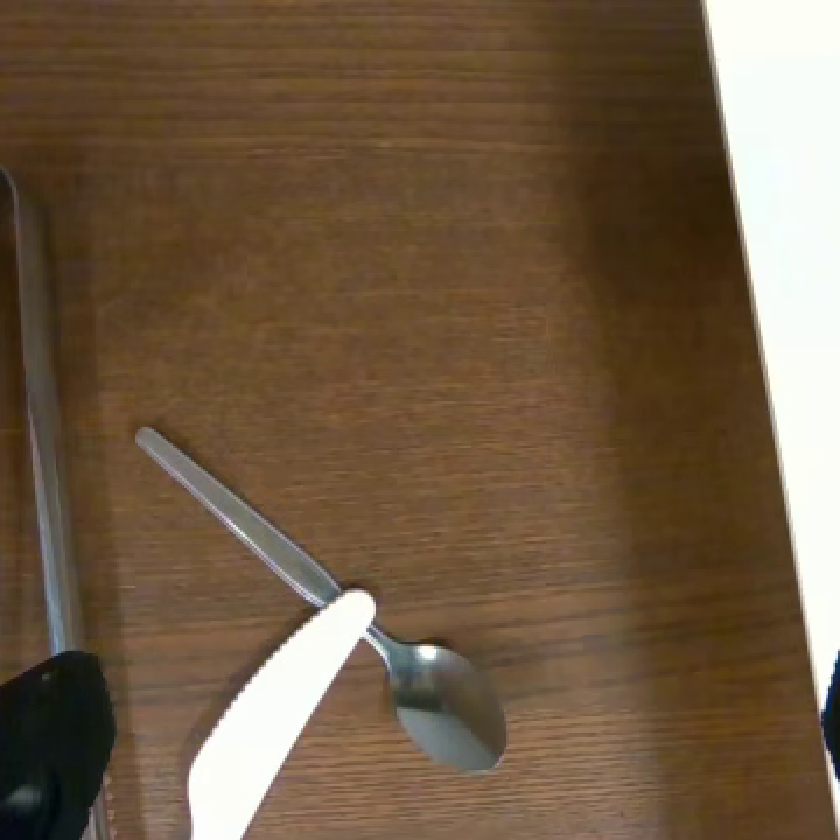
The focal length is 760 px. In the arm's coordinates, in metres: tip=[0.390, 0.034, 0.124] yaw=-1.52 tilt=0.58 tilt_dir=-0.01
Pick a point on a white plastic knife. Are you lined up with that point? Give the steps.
White plastic knife: pixel (267, 729)
Spot straight below the gripper: (453, 587)
Error right in the picture ≈ -0.053 m
Error up in the picture ≈ -0.040 m
Picture right, in the arm's axes = (cos(yaw), sin(yaw)) = (cos(-1.52), sin(-1.52)) = (0.051, -0.999)
Picture up, in the arm's axes = (-sin(yaw), cos(yaw)) = (0.999, 0.051)
Move = error right * picture right + error up * picture up = -0.053 * (0.051, -0.999) + (-0.040) * (0.999, 0.051) = (-0.043, 0.051) m
New position = tip + move = (0.390, 0.034) + (-0.043, 0.051) = (0.347, 0.085) m
Distance to move = sqrt((-0.043)^2 + 0.051^2) = 0.067 m
Lined up (within 0.02 m)? 0.067 >= 0.02, so no
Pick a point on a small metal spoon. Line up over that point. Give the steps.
Small metal spoon: pixel (318, 593)
Spot straight below the gripper: (453, 587)
Error right in the picture ≈ -0.040 m
Error up in the picture ≈ -0.002 m
Picture right, in the arm's axes = (cos(yaw), sin(yaw)) = (cos(-1.52), sin(-1.52)) = (0.051, -0.999)
Picture up, in the arm's axes = (-sin(yaw), cos(yaw)) = (0.999, 0.051)
Move = error right * picture right + error up * picture up = -0.040 * (0.051, -0.999) + (-0.002) * (0.999, 0.051) = (-0.004, 0.040) m
New position = tip + move = (0.390, 0.034) + (-0.004, 0.040) = (0.386, 0.074) m
Distance to move = sqrt((-0.004)^2 + 0.040^2) = 0.040 m
Lined up to begin with (within 0.02 m)? 0.040 >= 0.02, so no
